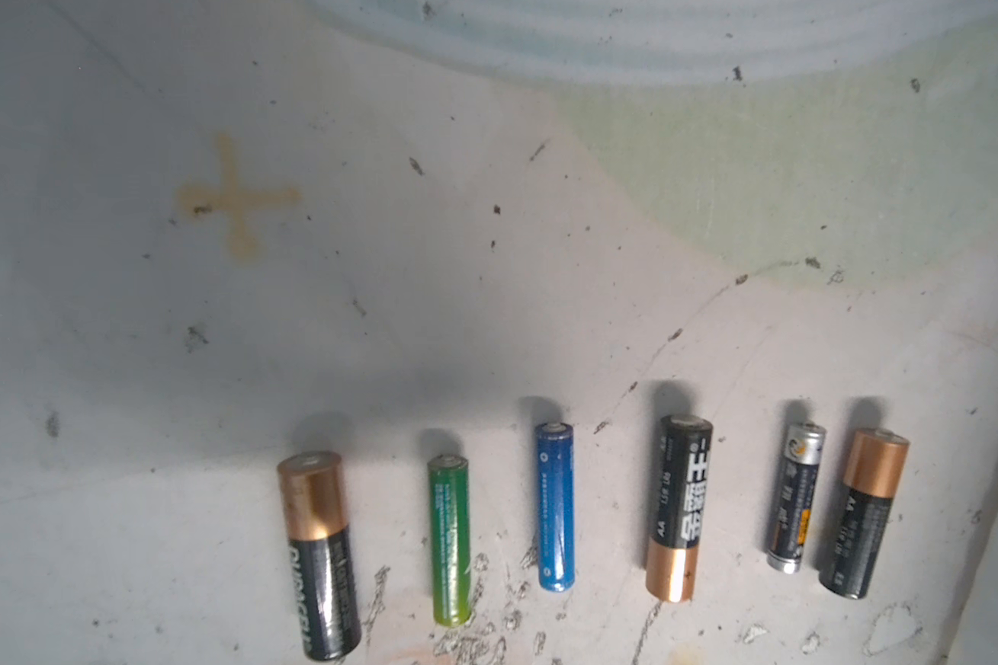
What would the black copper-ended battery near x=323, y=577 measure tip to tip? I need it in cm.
about 4.9 centimetres
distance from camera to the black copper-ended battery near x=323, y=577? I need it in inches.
about 4.9 inches
